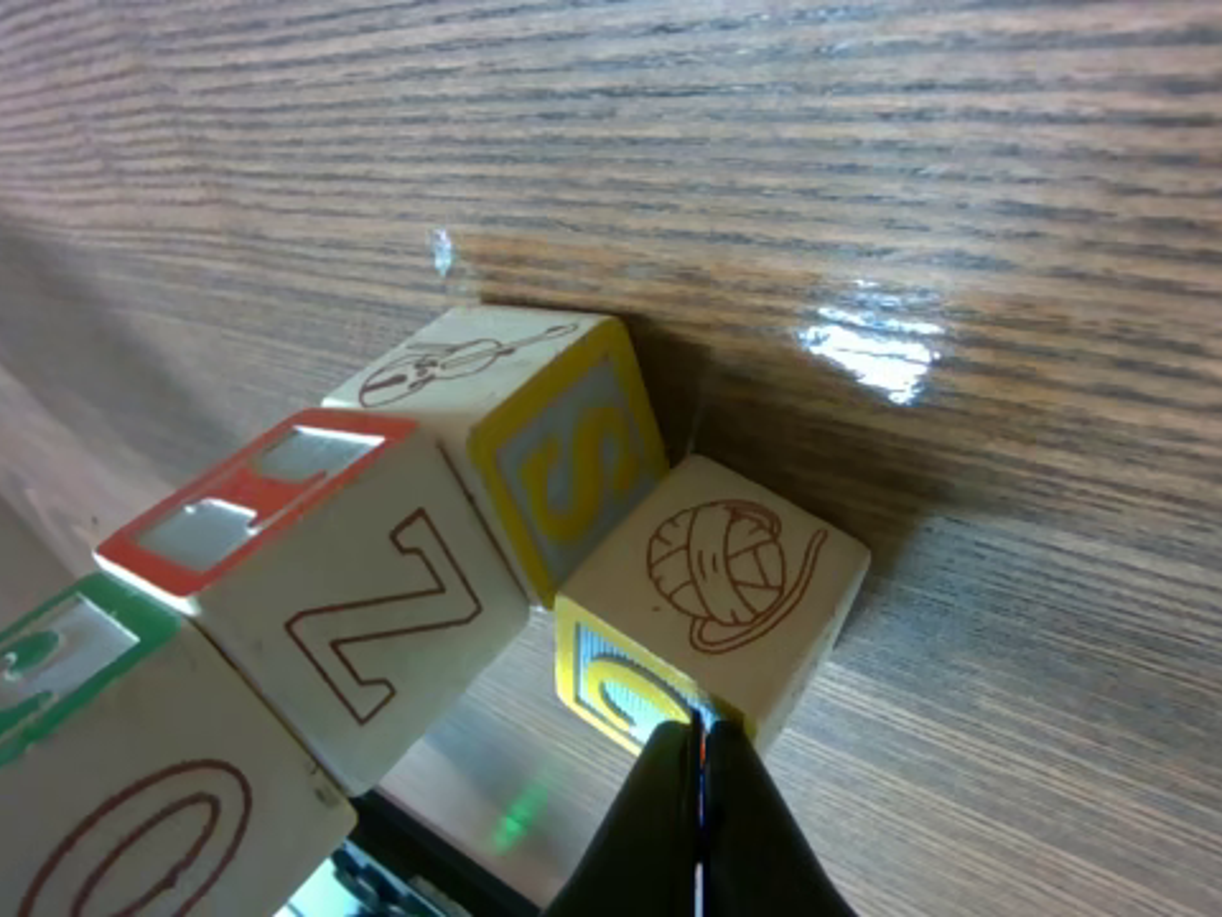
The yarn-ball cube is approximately 31 mm in width.
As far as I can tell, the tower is 86 mm from the camera.
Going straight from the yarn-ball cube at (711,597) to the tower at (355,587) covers 40 mm.
